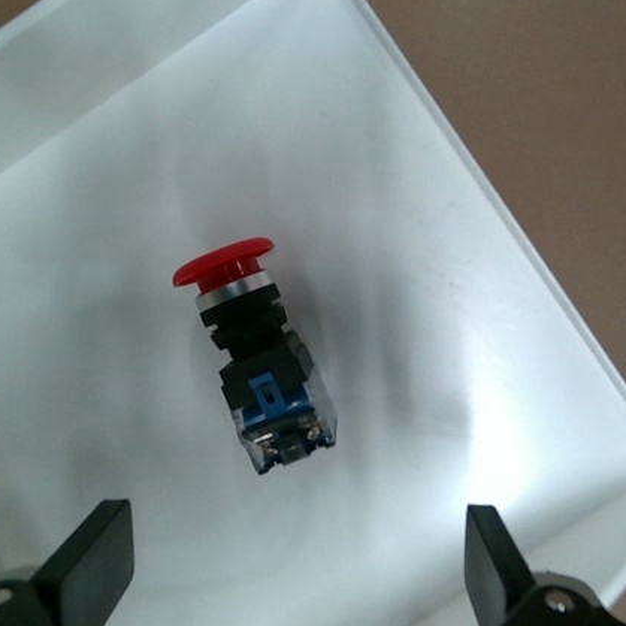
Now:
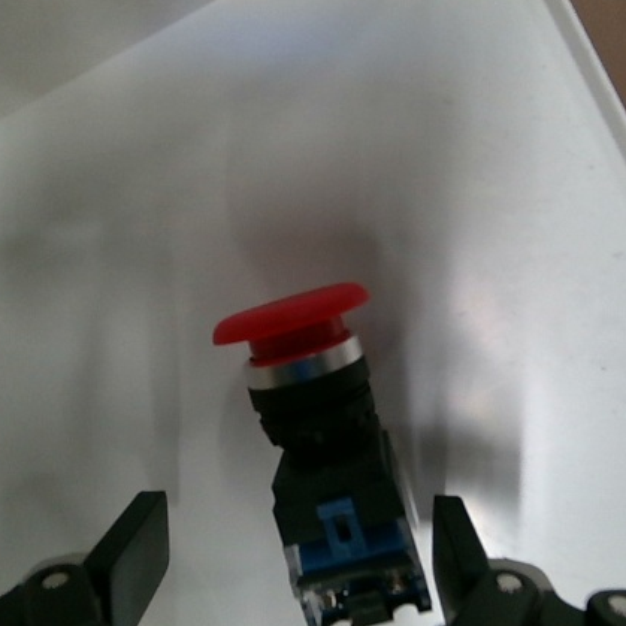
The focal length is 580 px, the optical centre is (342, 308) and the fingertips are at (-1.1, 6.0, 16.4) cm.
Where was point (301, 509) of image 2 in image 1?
[240, 384]
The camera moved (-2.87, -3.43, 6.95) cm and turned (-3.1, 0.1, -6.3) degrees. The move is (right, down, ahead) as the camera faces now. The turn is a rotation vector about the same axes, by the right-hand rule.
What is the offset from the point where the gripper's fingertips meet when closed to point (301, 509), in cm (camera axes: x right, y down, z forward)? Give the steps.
In image 1: (240, 384)
Lens distortion: small
Without the rotation = (240, 384) rotated by (3.1, -0.1, 6.3) degrees = (234, 341)
Parallax in y = 341 - 509 = -168 px
Pixels from centre = 341 - 308 = 33 px
Depth = (focal length * move down - pixels from centre * move ahead) / parallax = (580 * (-3.43) - 33 * 6.95) / (-168) = (-1989.4 - 229.35) / (-168) = -2218.75 / (-168) = 13.2 cm
Right of the camera = (x - centre x) * depth / focal length = (301 - 342) * 13.2 / 580 = -0.9 cm
Down from the camera = (y - centre y) * depth / focal length = (509 - 308) * 13.2 / 580 = 4.6 cm
Offset = (right, down, depth) - fingertips = (-0.9, 4.6, 13.2) - (-1.1, 6.0, 16.4) = (0.2, -1.4, -3.2) cm
If I closed now, would that point be between the fingertips? maybe
